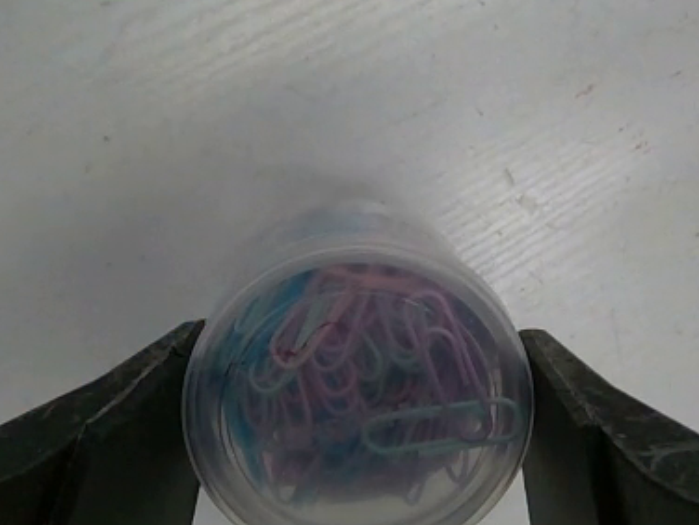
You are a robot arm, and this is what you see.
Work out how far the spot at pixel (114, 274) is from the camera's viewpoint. 18.8 cm.
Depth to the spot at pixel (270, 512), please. 12.7 cm.
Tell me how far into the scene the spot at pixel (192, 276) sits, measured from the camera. 19.0 cm.
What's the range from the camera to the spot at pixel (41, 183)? 18.2 cm.
